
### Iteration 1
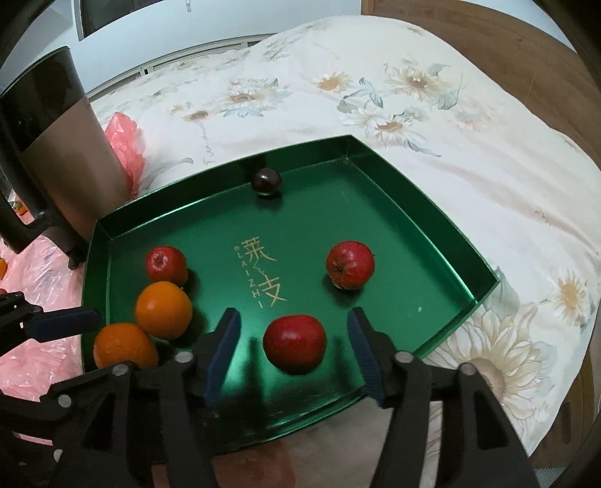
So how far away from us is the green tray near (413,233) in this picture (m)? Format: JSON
{"answer_m": 0.192}


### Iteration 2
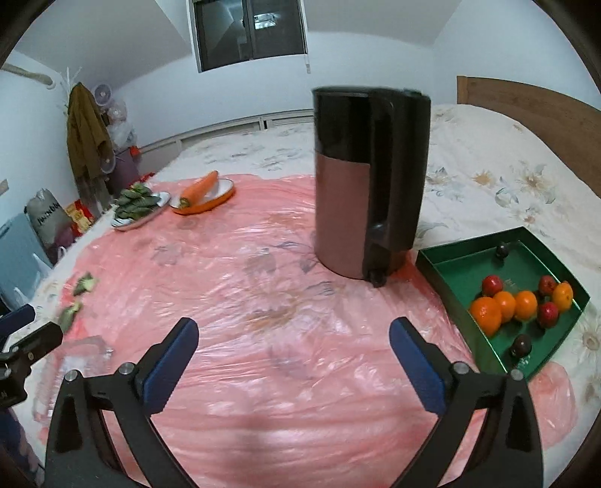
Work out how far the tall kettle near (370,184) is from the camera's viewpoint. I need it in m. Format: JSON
{"answer_m": 0.225}

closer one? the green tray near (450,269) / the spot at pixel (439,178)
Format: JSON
{"answer": "green tray near (450,269)"}

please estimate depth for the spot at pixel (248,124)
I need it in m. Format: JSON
{"answer_m": 1.783}

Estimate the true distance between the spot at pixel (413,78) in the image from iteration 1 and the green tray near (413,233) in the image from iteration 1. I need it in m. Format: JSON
{"answer_m": 0.412}

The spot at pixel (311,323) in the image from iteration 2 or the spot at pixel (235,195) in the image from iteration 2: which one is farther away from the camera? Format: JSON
{"answer": "spot at pixel (235,195) in the image from iteration 2"}

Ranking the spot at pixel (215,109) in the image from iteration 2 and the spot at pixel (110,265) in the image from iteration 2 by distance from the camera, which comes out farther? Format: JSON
{"answer": "spot at pixel (215,109) in the image from iteration 2"}

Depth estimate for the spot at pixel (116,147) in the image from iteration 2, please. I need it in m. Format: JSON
{"answer_m": 1.492}

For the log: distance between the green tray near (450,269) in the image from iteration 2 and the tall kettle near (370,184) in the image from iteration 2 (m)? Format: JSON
{"answer_m": 0.182}

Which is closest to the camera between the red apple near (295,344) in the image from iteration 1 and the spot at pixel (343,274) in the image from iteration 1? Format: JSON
{"answer": "red apple near (295,344) in the image from iteration 1"}

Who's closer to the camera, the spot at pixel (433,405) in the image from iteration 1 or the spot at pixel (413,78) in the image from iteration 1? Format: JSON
{"answer": "spot at pixel (433,405) in the image from iteration 1"}

